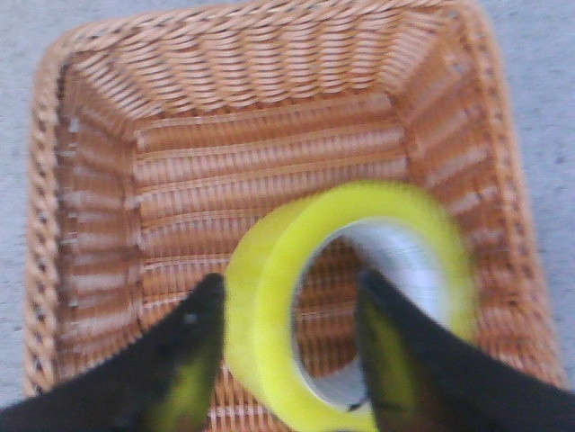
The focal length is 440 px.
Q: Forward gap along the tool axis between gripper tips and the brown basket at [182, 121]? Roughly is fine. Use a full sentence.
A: Ignoring sideways offset, the brown basket at [182, 121] is ahead of the fingertips along the tool axis by 18 cm.
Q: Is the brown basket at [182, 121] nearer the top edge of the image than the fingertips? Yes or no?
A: Yes.
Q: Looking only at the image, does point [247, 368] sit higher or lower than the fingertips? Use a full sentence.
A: Point [247, 368] is lower in the image.
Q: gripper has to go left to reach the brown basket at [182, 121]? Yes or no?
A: yes
